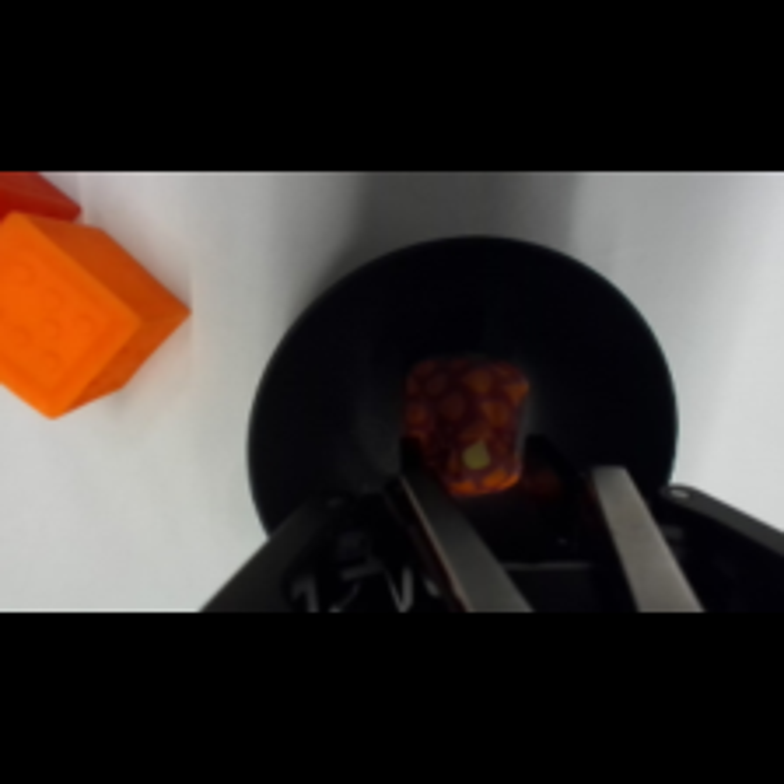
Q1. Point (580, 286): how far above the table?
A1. Roughly 4.8 cm

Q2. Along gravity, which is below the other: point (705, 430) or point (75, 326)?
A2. Point (705, 430)

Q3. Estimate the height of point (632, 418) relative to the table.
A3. Roughly 4.4 cm

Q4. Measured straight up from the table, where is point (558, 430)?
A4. Roughly 1.5 cm

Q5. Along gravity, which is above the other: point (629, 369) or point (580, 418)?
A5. Point (629, 369)

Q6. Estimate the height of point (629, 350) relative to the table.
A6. Roughly 4.7 cm

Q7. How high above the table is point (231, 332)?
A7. Roughly 0.0 cm

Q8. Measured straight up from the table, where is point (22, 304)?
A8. Roughly 4.7 cm

